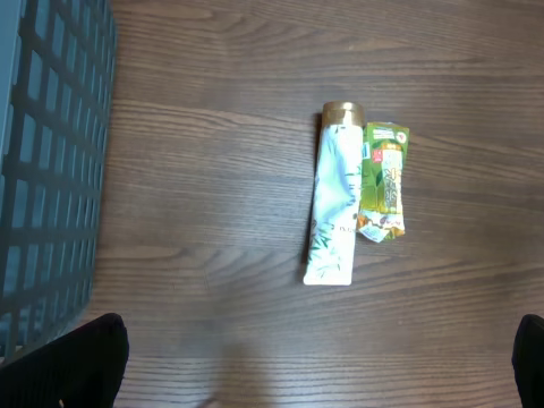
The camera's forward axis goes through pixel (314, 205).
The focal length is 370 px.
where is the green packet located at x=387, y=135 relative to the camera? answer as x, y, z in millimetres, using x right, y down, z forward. (85, -82, 432)
